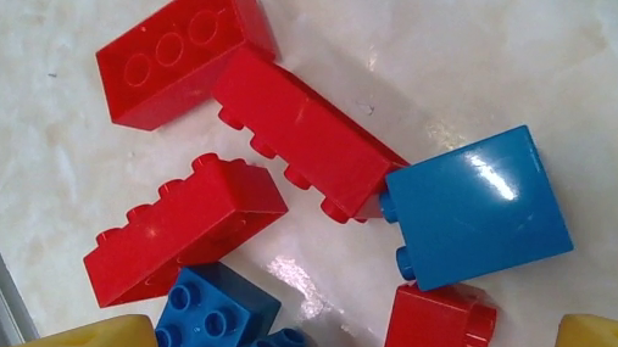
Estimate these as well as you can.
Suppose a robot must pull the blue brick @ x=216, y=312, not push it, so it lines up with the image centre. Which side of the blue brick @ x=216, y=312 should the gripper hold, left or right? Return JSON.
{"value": "right"}
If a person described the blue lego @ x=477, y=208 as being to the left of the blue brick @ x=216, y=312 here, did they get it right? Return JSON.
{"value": "no"}
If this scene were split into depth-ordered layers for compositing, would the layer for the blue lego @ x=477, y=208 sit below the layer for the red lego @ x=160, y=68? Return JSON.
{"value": "no"}
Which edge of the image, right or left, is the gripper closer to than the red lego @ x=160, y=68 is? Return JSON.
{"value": "right"}
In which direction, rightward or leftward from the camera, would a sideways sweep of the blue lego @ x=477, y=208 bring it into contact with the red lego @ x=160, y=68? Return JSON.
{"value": "leftward"}
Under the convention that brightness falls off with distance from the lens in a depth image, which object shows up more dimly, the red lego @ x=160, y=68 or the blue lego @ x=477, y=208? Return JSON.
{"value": "the red lego"}
